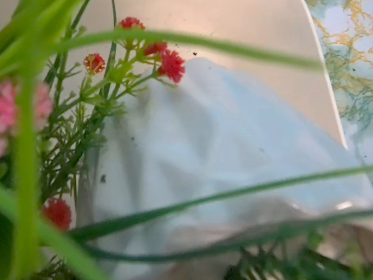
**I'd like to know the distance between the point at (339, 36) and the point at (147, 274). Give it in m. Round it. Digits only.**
0.30

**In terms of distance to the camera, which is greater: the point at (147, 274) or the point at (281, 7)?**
point at (281, 7)

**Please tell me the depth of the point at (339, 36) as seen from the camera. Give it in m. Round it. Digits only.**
0.33

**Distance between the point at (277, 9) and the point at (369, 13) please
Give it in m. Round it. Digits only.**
0.17

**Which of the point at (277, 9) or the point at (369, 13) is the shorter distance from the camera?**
point at (277, 9)

